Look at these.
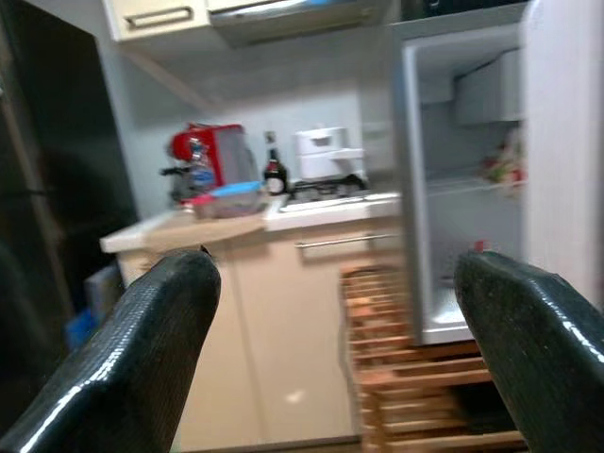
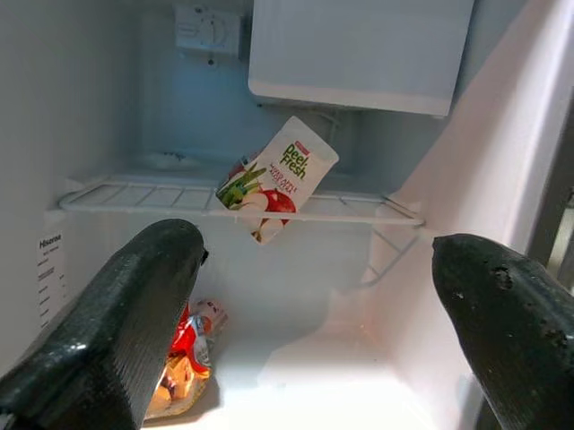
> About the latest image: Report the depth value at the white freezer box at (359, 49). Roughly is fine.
12 in
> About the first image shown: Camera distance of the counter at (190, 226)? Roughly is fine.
39 in
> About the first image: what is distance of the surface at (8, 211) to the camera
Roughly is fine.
36 in
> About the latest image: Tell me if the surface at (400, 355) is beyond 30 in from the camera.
No
